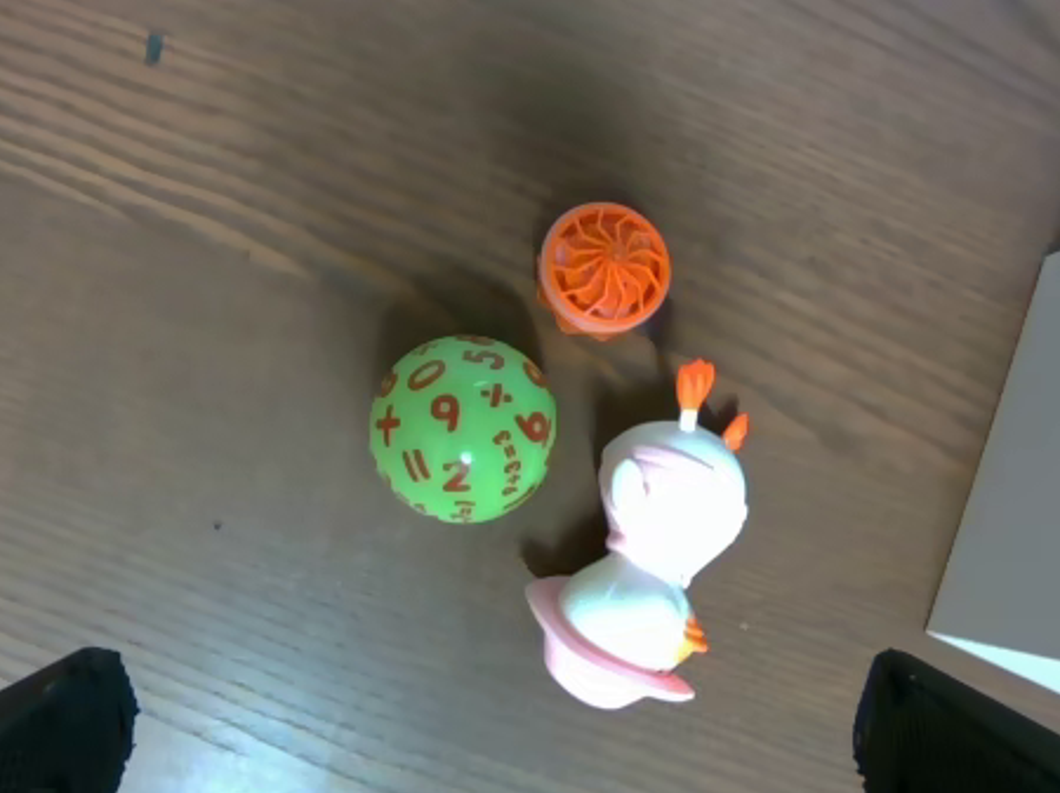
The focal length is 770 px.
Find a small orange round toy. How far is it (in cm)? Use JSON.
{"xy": [604, 257], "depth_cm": 29.6}
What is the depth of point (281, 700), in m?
0.287
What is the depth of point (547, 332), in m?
0.317
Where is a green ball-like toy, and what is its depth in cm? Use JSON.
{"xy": [462, 408], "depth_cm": 24.2}
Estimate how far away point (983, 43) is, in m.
0.361
